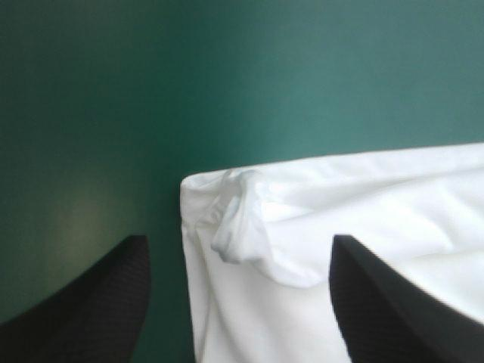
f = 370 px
How much reach is still needed along the approach axis to get level with the T-shirt at (303, 250)? In centimeters, please.
Answer:
10.3 cm
am i left of the T-shirt at (303, 250)
Answer:
yep
